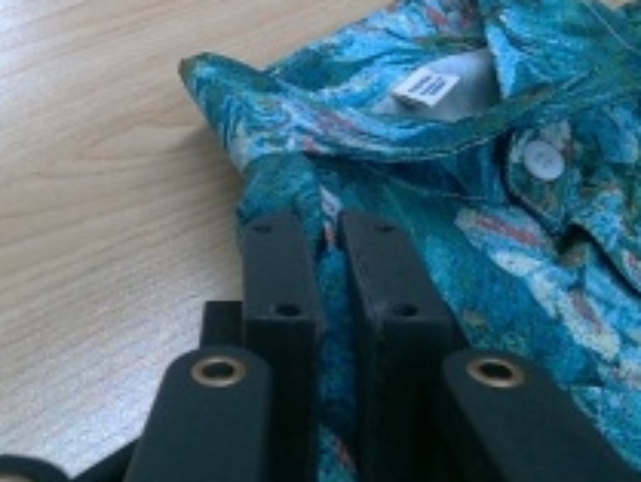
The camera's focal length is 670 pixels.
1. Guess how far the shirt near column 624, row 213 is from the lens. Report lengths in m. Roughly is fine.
around 0.19 m
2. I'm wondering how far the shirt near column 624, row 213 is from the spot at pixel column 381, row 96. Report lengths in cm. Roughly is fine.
around 7 cm
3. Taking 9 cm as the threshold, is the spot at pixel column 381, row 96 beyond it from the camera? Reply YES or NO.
YES
